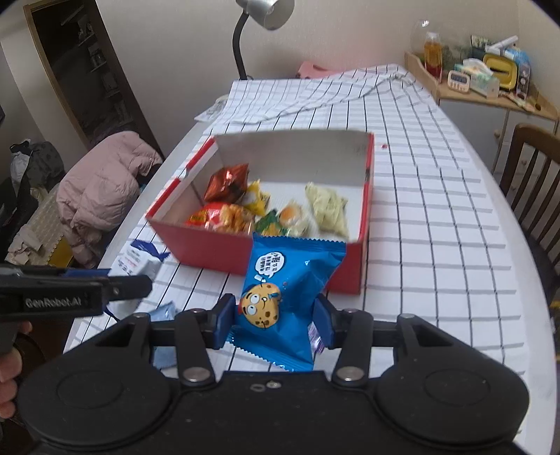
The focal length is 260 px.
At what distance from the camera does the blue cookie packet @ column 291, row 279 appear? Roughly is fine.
13 centimeters
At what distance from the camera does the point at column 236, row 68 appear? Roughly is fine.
91 centimeters
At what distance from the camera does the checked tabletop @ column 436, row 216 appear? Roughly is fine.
35 centimeters
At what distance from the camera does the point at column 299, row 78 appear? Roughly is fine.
79 centimeters
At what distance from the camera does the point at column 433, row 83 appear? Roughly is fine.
57 centimeters
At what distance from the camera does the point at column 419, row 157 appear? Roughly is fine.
45 centimeters
